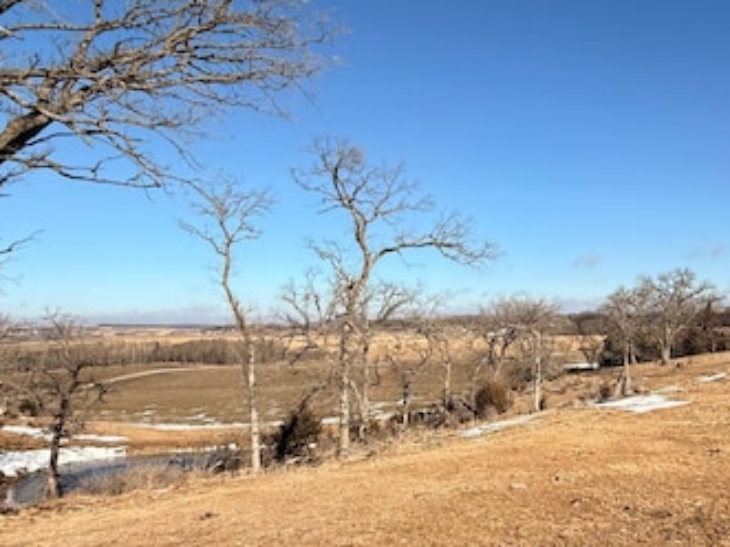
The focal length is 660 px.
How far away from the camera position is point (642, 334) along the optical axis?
48838 mm

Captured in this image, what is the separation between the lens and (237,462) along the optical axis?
24289 millimetres

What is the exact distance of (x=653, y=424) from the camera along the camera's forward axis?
10.8m

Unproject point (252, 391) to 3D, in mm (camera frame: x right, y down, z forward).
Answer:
(-2923, 3311, 18669)

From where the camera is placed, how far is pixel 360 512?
6.85 metres

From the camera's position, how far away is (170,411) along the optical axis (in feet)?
190

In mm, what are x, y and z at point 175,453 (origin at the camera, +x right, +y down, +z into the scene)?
(-10019, 10014, 37846)

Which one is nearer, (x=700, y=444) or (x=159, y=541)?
(x=159, y=541)

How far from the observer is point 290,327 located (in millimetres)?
22223

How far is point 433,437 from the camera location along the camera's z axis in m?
13.9

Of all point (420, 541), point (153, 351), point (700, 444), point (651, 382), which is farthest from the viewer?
point (153, 351)

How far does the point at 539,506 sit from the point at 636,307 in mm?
44478

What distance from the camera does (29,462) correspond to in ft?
123

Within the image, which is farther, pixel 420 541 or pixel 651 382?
pixel 651 382

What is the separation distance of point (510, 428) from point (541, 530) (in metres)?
8.19

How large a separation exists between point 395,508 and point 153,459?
35073mm

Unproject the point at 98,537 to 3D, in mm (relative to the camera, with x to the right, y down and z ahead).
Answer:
(-2682, 2761, 7242)

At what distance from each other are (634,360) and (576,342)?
529 inches

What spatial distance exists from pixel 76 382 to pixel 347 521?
23109 mm

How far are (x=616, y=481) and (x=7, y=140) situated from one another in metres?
6.93

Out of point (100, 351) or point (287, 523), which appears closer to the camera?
point (287, 523)

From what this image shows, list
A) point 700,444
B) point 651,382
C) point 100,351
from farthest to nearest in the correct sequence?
point 100,351
point 651,382
point 700,444

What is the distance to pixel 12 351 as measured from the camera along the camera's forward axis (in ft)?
31.2
